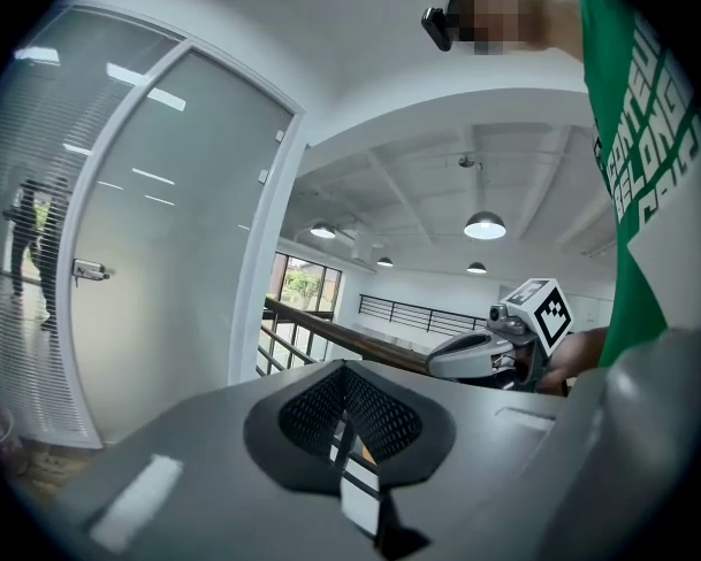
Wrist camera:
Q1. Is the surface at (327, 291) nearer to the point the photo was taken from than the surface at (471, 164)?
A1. no

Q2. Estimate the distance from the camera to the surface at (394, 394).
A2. ~0.07 m

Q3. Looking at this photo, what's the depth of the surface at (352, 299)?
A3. ~6.62 m

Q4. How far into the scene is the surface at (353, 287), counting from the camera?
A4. ~6.63 m

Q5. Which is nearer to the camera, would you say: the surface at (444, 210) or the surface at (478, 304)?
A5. the surface at (444, 210)

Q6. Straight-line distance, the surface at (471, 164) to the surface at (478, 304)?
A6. ~4.68 m

